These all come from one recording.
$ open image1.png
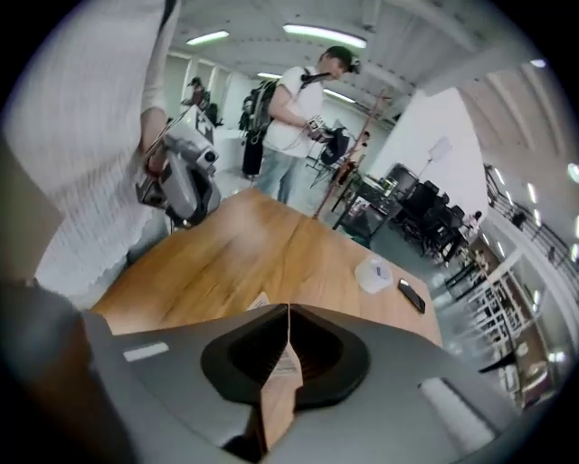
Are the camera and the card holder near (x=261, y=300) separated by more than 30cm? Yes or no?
No.
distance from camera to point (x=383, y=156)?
196.1cm.
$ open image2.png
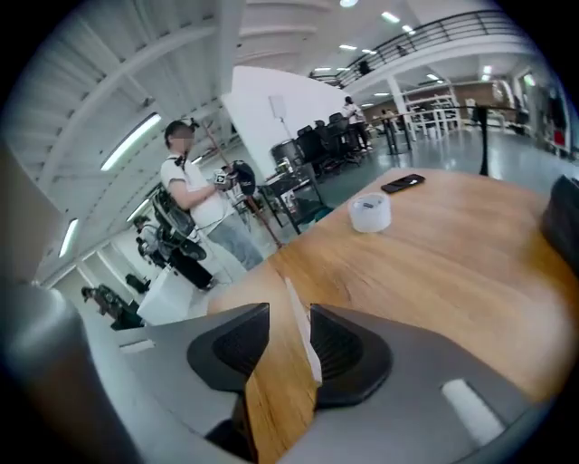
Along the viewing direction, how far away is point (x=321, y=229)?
43.1cm.
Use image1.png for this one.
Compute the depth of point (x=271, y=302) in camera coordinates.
26.9cm.
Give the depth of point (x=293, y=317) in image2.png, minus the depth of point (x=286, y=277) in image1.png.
-8.1cm.
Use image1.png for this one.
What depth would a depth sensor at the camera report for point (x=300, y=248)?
40.8cm.
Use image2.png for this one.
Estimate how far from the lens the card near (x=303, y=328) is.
21.5cm.
